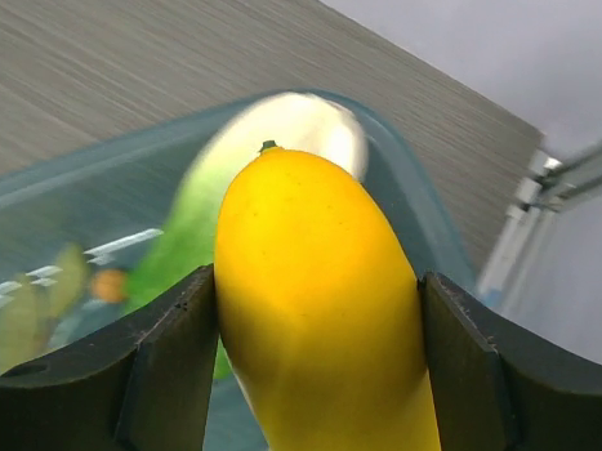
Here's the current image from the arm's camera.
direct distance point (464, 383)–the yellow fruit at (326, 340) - 32 millimeters
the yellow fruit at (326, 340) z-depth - 116 millimeters
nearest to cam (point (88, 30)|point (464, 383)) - point (464, 383)
